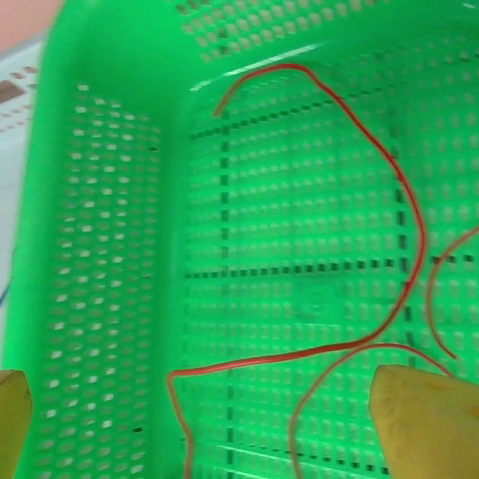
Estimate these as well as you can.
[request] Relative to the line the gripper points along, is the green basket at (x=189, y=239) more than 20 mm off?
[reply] yes
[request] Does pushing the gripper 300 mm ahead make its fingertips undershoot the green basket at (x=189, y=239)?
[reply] no
